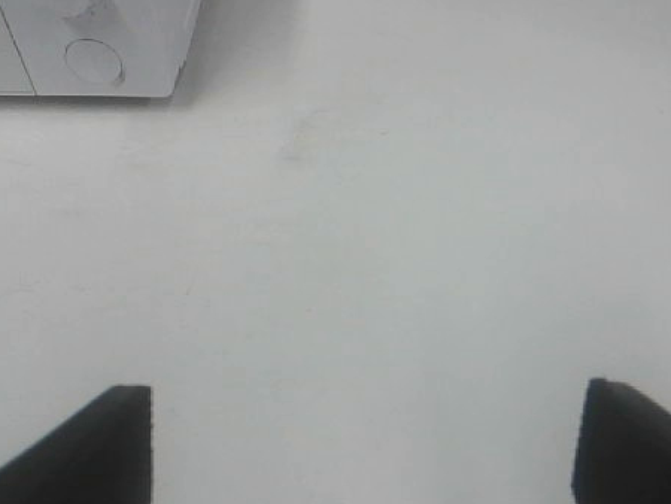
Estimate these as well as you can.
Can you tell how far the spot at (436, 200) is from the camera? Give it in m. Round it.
About 0.47 metres.
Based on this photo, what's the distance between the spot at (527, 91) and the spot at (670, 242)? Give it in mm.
About 158 millimetres.
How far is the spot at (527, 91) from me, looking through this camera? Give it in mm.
About 539 millimetres.
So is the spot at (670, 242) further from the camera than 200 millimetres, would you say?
Yes.
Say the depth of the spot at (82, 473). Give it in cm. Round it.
About 9 centimetres.
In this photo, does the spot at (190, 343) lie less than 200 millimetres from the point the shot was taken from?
No.
